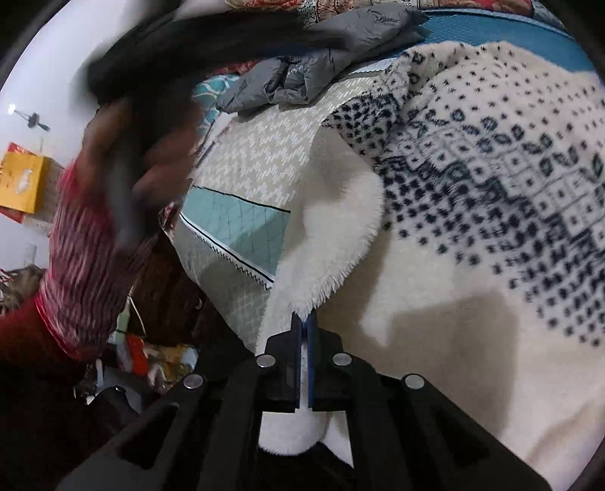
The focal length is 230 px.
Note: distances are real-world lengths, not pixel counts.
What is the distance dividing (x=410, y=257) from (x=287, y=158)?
0.25 metres

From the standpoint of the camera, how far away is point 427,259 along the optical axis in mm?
163

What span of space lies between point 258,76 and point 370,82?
0.29m

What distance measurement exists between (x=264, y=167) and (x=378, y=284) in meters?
0.28

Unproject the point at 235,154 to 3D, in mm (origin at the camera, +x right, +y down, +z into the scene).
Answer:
(-148, -223, 453)

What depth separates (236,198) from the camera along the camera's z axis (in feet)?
1.24

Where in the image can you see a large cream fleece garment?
(472,211)

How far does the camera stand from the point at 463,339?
12.8 centimetres

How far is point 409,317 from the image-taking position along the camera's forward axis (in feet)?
0.52

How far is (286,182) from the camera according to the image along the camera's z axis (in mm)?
318

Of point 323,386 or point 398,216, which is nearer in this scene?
point 323,386

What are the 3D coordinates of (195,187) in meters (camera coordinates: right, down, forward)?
(-0.286, -0.186, 0.549)

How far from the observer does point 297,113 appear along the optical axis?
1.223 feet

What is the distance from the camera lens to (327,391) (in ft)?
0.22

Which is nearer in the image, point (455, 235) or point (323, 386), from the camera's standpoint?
point (323, 386)

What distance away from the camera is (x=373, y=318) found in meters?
0.18

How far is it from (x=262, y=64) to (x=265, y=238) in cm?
43.6

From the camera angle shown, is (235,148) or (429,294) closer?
(429,294)
